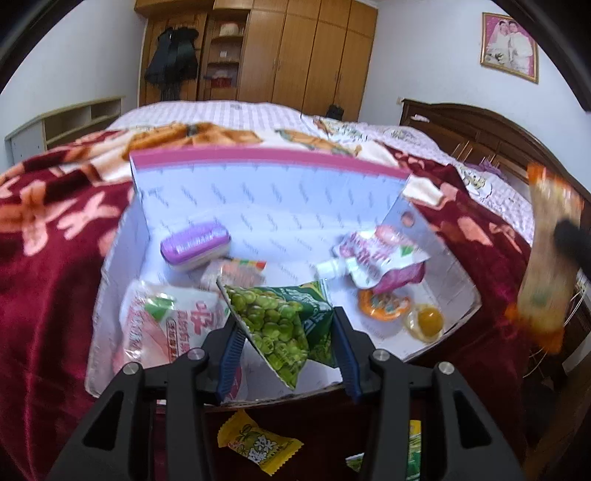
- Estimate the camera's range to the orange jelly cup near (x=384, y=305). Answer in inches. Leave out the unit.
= 6.5
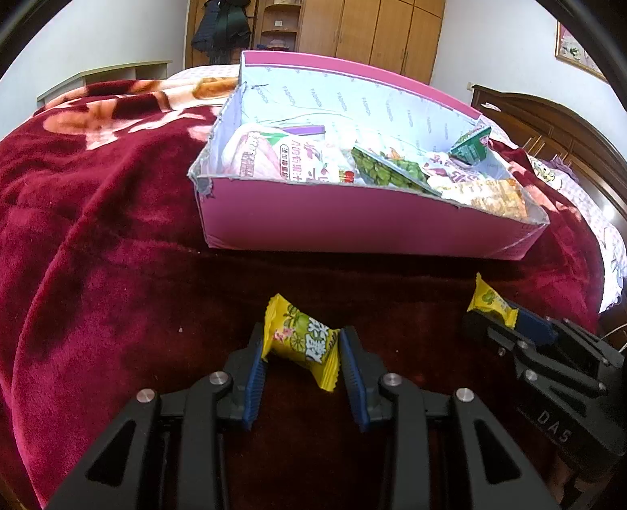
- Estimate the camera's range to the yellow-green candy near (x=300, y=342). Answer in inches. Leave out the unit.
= 3.8
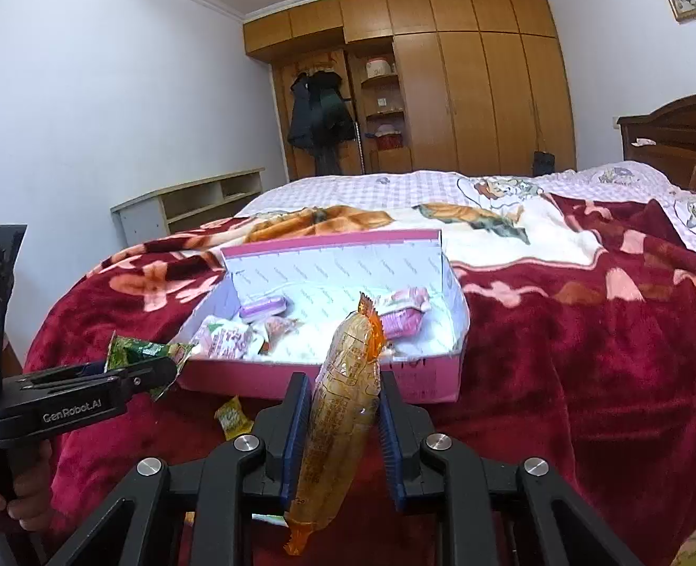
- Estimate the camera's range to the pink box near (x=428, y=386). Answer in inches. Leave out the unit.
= 9.2
